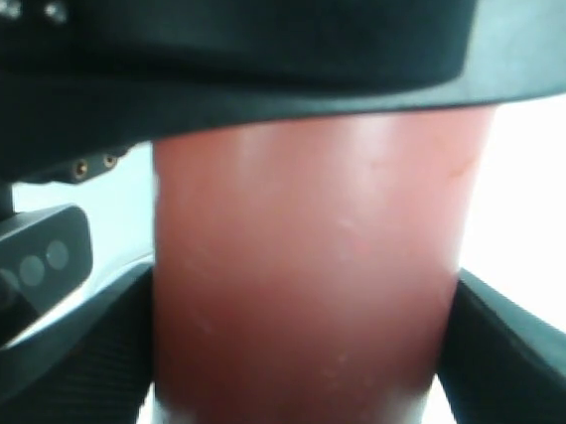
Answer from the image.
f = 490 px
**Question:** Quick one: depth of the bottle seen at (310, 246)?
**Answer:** It's about 7.3 centimeters away.

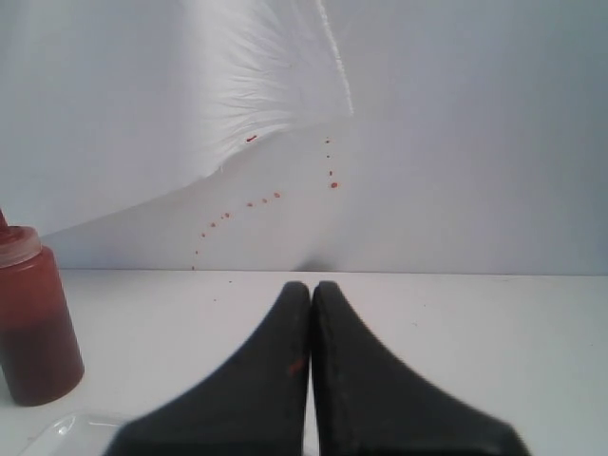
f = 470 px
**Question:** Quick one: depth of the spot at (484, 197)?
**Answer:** It's about 62.0 centimeters away.

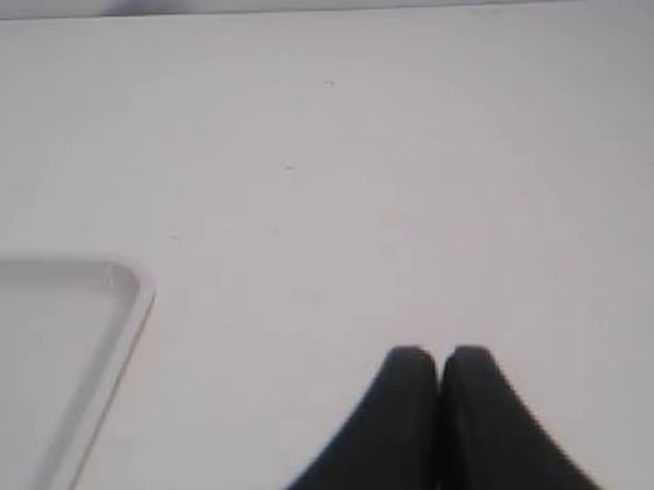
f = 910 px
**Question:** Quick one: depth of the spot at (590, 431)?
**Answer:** It's about 34.3 centimeters away.

